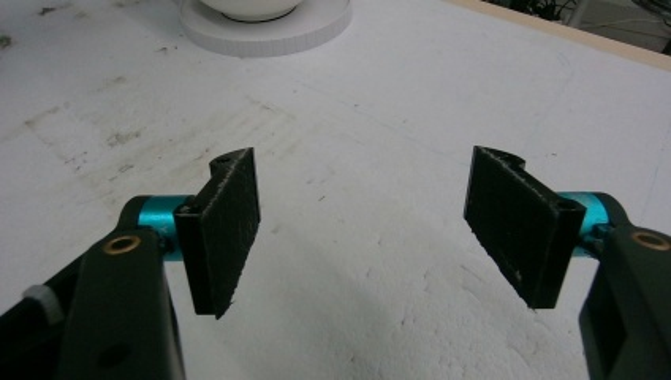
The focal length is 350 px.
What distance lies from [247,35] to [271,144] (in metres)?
0.128

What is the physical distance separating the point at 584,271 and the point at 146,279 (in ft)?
0.632

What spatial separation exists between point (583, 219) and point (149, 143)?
24.1 centimetres

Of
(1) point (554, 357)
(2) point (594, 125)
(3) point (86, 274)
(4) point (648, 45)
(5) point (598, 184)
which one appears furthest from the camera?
(4) point (648, 45)

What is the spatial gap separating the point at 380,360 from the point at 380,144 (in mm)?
132

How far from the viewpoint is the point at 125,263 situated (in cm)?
6.5

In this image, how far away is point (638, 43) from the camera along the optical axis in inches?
58.87

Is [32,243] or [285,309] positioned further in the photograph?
[32,243]

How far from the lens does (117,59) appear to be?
0.298m

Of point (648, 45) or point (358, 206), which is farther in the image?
point (648, 45)

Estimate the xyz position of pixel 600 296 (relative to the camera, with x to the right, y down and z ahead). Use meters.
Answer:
(0.055, 0.022, 0.071)

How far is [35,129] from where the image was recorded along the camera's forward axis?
0.242m

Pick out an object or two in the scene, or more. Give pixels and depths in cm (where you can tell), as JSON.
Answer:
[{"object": "white table cover", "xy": [380, 102], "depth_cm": 25.6}, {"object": "white bowl", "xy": [249, 7]}]

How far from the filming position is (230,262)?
0.089 m

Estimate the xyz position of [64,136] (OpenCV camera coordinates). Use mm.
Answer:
(-188, -36, 237)

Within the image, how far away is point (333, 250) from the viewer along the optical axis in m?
0.179

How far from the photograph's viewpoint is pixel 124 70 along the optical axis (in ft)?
0.944

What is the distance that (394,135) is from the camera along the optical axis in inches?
9.17
